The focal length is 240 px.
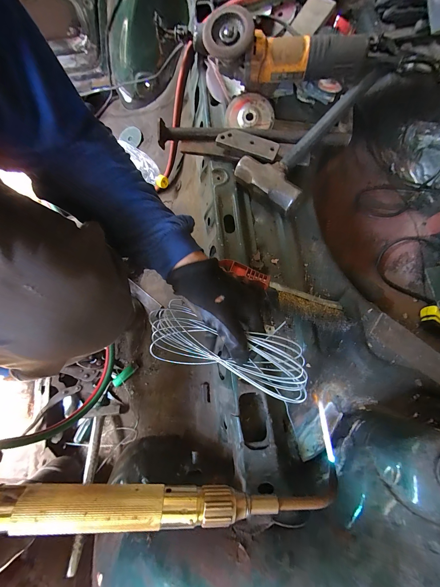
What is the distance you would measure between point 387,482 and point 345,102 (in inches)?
22.42

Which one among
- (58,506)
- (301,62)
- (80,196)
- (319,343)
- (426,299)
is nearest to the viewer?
(58,506)

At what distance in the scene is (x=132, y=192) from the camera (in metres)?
0.287

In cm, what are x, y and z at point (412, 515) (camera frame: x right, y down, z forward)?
(17.6, 20.3, 21.8)

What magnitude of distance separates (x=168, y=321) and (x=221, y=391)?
0.580 ft

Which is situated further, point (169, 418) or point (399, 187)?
point (399, 187)

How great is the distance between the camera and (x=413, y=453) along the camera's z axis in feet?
0.768

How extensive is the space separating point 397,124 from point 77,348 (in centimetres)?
88.3

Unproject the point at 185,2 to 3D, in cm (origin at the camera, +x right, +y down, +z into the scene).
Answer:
(-8.7, -73.3, 60.0)

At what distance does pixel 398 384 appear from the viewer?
0.375 metres

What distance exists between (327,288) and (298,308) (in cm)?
8.1

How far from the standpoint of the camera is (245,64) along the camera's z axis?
43.3 centimetres

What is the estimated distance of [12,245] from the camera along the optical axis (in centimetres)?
20.7

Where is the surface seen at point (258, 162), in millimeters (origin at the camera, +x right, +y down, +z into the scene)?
(70, -237, 433)

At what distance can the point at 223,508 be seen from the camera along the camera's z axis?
18.9 centimetres

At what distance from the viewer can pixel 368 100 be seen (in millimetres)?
575

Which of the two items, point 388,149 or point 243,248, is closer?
point 243,248

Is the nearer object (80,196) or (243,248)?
(80,196)

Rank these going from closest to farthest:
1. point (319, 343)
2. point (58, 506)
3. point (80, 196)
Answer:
point (58, 506), point (80, 196), point (319, 343)

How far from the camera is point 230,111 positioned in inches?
19.04

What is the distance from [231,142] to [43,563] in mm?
823

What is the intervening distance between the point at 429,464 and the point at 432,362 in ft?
0.468

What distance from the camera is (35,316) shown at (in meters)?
0.199
